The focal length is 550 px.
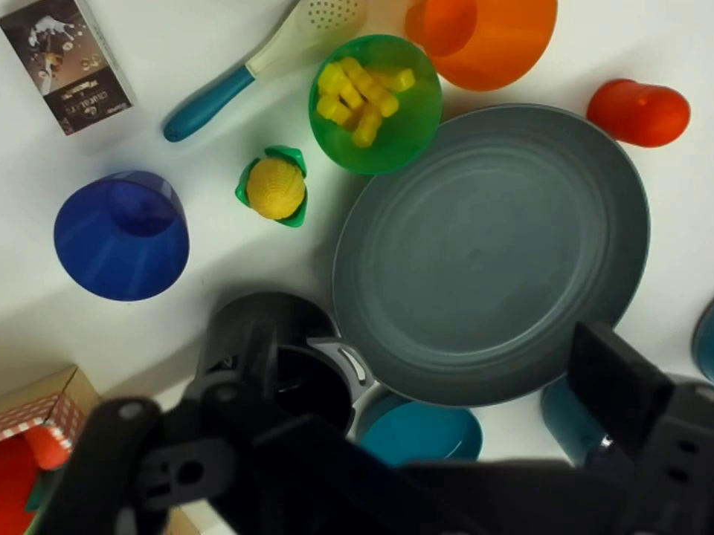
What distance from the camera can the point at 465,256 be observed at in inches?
17.77

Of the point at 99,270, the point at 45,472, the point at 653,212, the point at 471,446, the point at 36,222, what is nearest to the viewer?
the point at 99,270

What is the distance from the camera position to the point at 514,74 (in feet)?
1.09

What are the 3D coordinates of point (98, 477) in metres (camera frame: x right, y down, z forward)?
(-0.043, 0.035, 0.087)

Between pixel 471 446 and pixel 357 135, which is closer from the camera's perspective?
pixel 357 135

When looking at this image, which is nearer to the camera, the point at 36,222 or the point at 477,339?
the point at 36,222

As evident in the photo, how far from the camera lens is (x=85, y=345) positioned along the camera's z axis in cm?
41.9

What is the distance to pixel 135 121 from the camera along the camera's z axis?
1.188 ft

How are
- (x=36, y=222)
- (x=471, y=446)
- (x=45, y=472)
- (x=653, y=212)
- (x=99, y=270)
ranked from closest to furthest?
(x=99, y=270)
(x=36, y=222)
(x=45, y=472)
(x=653, y=212)
(x=471, y=446)

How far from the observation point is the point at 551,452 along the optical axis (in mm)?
564

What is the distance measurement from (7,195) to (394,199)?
0.902 feet

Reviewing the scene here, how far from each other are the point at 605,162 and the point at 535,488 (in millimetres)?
373

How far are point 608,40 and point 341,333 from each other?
0.945ft

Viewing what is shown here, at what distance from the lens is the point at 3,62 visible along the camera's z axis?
33.2 cm

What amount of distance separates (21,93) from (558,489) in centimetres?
38.4

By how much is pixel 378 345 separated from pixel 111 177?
0.25 m

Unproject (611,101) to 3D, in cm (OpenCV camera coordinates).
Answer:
(18.0, -11.8, 40.3)

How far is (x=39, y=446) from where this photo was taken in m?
0.38

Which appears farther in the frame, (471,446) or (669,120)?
(471,446)

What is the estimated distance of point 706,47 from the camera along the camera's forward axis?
0.42 metres

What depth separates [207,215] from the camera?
39.8 centimetres

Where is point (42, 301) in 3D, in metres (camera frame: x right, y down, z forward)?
(-0.239, 0.026, 0.398)

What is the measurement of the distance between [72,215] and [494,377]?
14.24 inches
